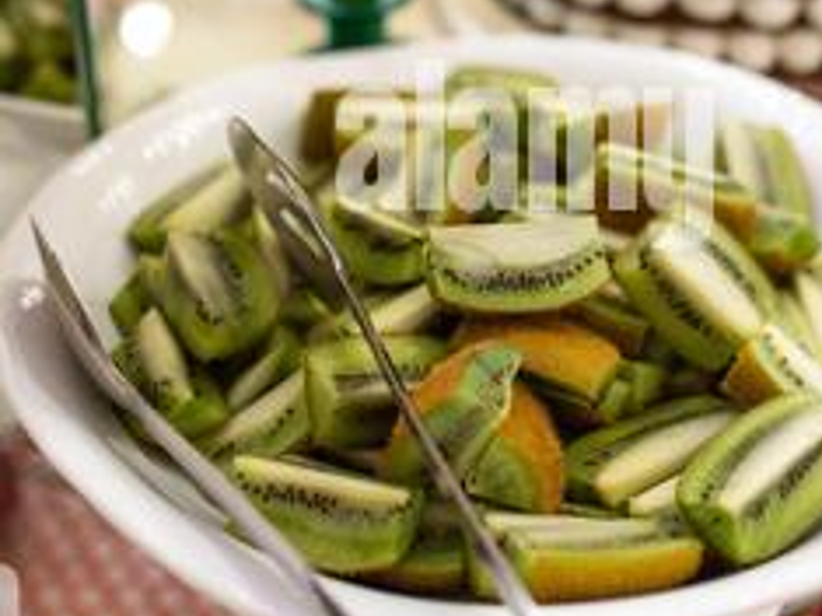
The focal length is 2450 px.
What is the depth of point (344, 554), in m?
0.70
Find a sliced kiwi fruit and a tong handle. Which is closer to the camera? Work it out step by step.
Sliced kiwi fruit: at (606, 565), depth ≈ 69.9 cm
Tong handle: at (337, 288), depth ≈ 78.0 cm
Comparison: 69.9 < 78.0
Closer: sliced kiwi fruit
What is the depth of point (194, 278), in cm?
78.4
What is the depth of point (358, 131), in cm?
85.0
